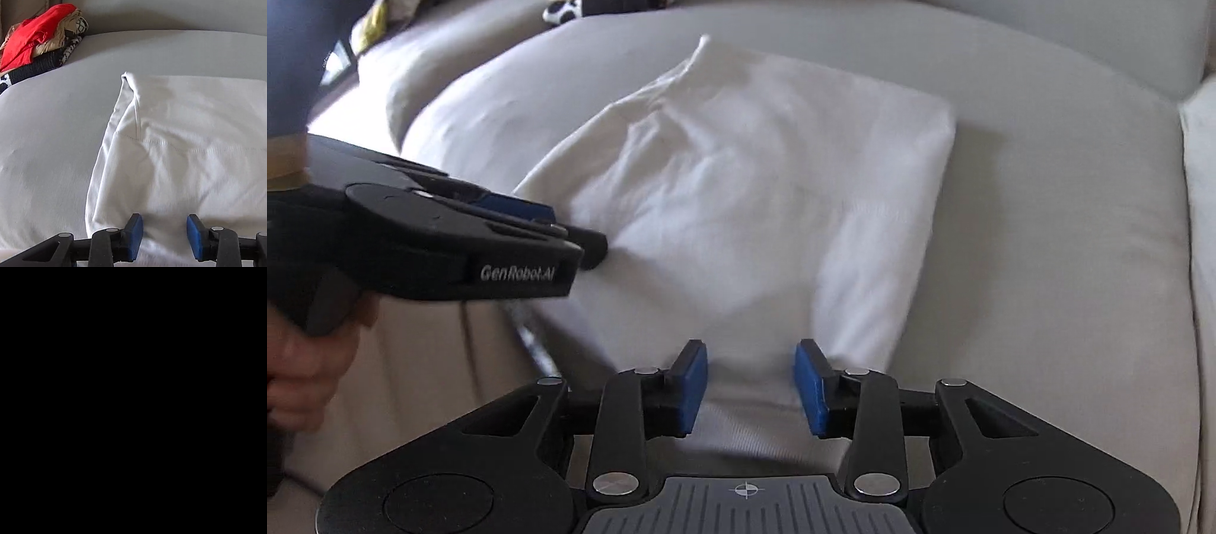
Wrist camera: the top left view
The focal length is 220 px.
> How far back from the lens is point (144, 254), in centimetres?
approximately 14.3 cm
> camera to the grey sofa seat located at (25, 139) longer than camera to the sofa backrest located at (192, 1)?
no
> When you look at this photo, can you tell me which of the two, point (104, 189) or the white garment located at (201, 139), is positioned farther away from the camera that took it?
the white garment located at (201, 139)
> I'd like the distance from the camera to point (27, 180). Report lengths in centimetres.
approximately 22.3 cm
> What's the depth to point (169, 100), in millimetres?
approximately 261 mm
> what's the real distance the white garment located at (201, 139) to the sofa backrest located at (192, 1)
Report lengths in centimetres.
approximately 52.9 cm
